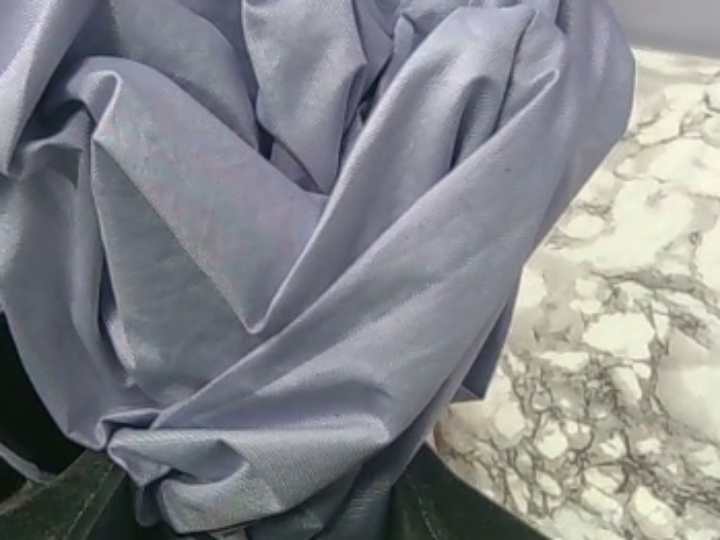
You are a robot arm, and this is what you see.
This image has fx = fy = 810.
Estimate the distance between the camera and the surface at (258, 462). Around 0.101 m.
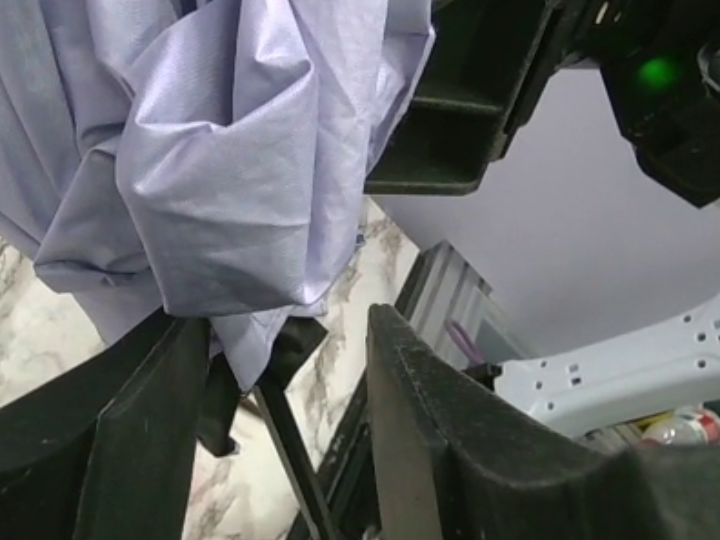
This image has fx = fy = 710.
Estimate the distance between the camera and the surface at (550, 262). Around 0.873 m.
